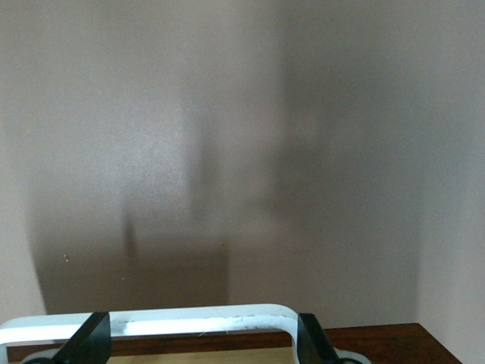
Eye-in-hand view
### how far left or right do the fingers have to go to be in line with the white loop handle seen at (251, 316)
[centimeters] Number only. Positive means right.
+2.4

